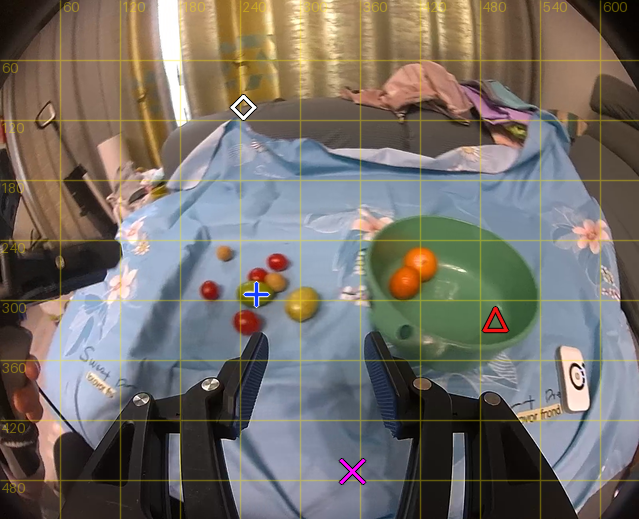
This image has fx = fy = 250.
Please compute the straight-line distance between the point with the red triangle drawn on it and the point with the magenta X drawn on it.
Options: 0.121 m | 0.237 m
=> 0.237 m
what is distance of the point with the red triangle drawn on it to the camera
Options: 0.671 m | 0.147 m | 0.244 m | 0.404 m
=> 0.244 m
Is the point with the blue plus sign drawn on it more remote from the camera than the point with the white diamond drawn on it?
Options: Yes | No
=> No
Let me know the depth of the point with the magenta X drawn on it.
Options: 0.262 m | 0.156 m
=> 0.156 m
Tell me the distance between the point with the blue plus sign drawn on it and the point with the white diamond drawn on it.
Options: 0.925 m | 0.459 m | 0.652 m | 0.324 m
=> 0.652 m
